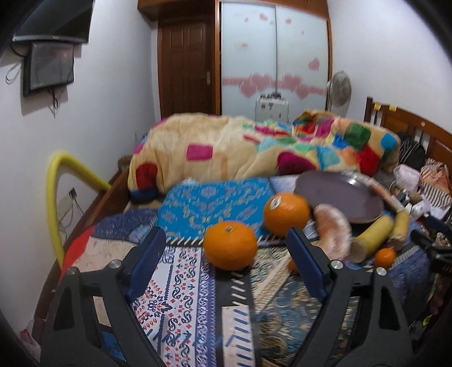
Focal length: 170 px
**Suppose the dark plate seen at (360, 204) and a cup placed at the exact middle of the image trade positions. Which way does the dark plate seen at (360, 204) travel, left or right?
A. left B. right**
A

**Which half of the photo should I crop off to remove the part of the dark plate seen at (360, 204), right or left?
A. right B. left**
A

